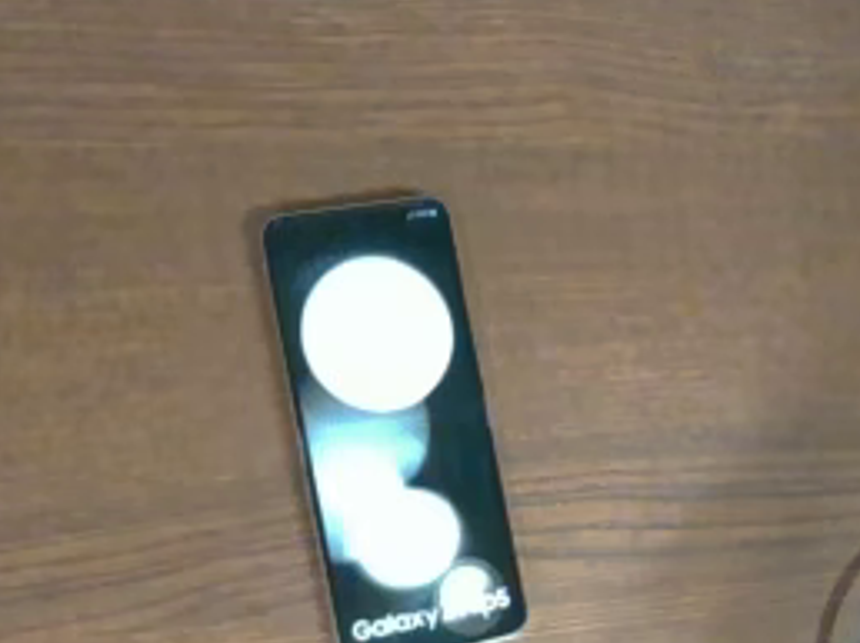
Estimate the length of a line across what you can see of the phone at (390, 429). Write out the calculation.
Physical size ≈ 7.0 cm
Opposite edges: (303, 446), (486, 411)
Size in pixels = √((486 − 303)² + (446 − 411)²) = 186 px
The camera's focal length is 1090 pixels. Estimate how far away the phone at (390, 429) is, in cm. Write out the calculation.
Depth = focal length × physical size ÷ size in pixels = 1090 × 7.0 ÷ 186 = 41.0 cm
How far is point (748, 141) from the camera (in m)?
0.454
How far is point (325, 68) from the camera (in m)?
0.411
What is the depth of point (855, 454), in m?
0.450
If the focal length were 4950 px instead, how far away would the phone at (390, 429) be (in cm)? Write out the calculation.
Depth = focal length × physical size ÷ size in pixels = 4950 × 7.0 ÷ 186 = 186.3 cm
